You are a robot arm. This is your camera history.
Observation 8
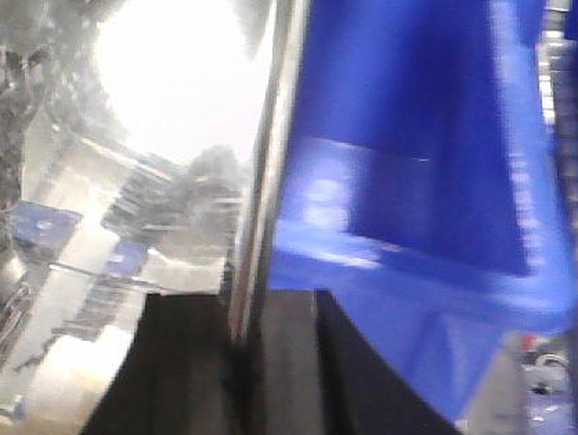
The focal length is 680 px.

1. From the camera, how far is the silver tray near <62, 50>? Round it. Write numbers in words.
seventeen centimetres
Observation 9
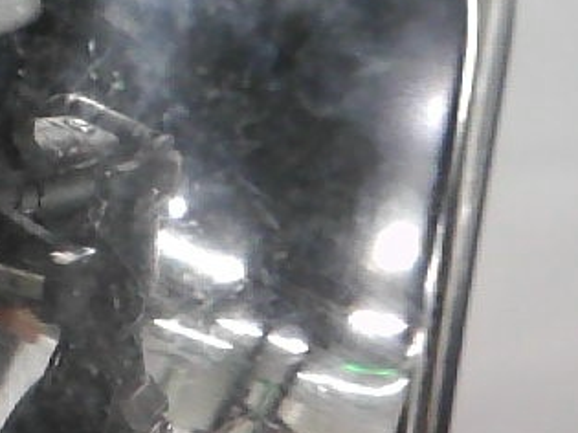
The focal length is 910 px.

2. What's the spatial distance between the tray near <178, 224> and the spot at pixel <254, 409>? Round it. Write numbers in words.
four centimetres
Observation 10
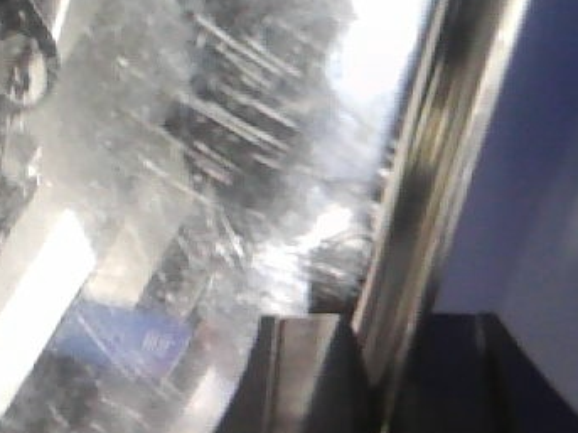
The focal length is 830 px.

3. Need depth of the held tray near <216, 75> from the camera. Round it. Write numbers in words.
thirteen centimetres
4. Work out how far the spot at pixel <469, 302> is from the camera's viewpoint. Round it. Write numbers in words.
twenty-one centimetres
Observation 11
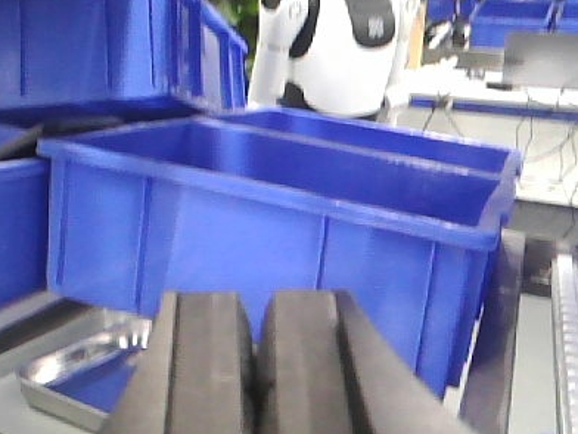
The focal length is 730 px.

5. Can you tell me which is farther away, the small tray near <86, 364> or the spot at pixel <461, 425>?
the small tray near <86, 364>
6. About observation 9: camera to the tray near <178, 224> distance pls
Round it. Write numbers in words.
sixteen centimetres
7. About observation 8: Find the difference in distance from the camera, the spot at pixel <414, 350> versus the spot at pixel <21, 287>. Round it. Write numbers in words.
fifteen centimetres
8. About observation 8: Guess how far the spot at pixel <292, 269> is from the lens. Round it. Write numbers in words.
twenty-nine centimetres
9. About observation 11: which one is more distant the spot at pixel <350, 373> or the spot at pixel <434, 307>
the spot at pixel <434, 307>
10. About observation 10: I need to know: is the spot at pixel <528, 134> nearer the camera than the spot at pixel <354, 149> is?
nope
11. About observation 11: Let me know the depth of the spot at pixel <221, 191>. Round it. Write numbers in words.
seventy-two centimetres
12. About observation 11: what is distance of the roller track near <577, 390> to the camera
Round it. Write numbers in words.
seventy-seven centimetres
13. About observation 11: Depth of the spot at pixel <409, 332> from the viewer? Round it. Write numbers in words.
sixty-eight centimetres
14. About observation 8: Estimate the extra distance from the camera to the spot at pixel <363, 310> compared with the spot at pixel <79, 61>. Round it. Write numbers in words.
fourteen centimetres
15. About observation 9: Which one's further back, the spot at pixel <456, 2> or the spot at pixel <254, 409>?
the spot at pixel <254, 409>
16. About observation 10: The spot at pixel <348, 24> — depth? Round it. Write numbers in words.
twelve centimetres
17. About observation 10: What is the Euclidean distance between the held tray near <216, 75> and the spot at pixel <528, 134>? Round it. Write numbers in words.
eleven centimetres
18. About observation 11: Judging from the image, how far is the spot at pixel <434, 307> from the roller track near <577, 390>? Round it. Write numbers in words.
twenty centimetres
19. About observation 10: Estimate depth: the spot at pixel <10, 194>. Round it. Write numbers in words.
fifteen centimetres
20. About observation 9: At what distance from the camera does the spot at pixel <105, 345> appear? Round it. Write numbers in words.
seventeen centimetres
